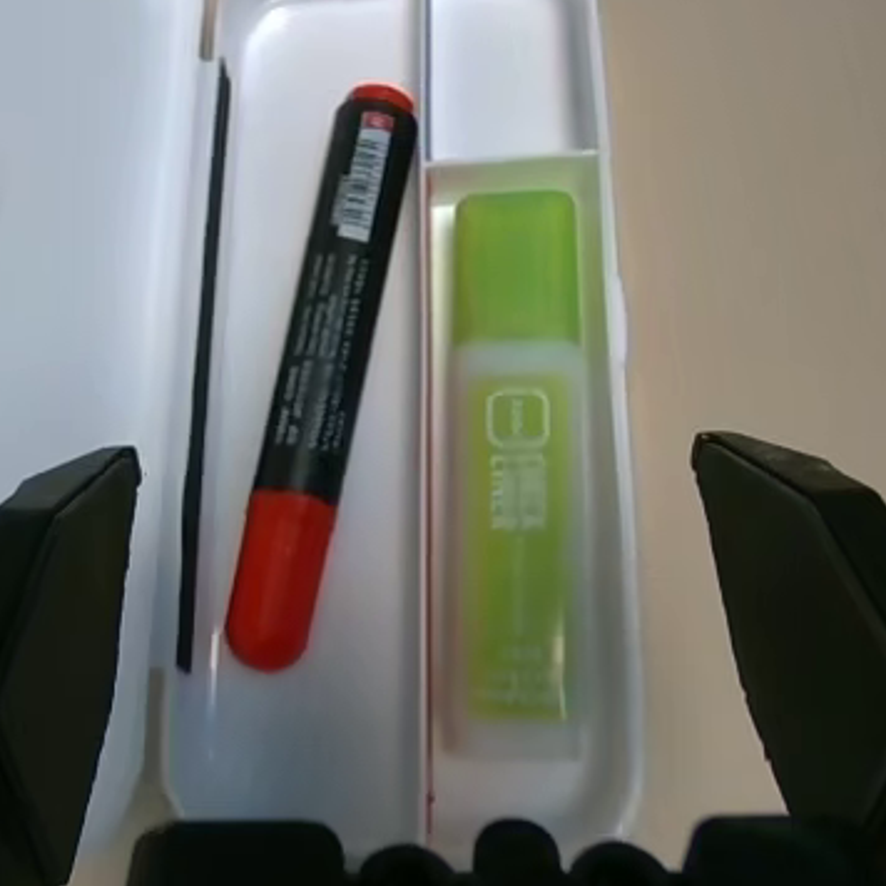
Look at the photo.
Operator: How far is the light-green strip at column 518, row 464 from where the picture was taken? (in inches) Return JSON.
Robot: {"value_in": 7.3}
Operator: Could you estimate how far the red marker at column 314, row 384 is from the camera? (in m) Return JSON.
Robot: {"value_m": 0.192}
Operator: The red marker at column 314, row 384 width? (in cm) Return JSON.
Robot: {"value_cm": 1.7}
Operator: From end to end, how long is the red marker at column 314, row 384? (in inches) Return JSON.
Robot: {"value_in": 4.9}
